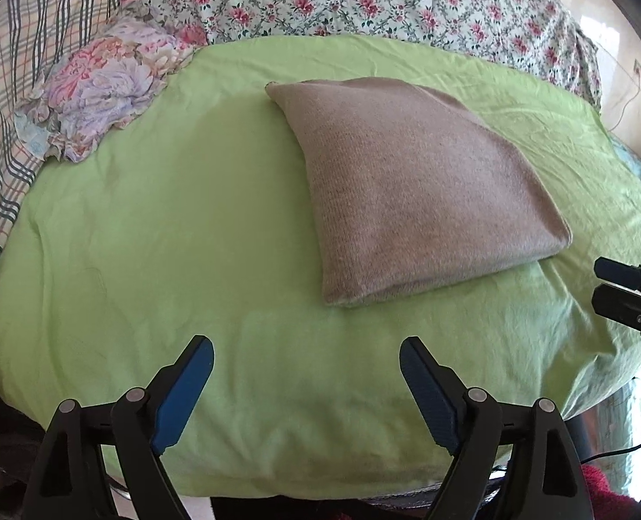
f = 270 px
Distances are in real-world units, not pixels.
Euclidean the spot at 162,186–the spot at 147,419	22.8 centimeters
distance from camera to the spot at 532,208	18.6 centimeters
closer to viewer the spot at 287,198 vs the spot at 307,270	The spot at 307,270
direct distance the spot at 532,208–the spot at 307,270	20.8 centimeters
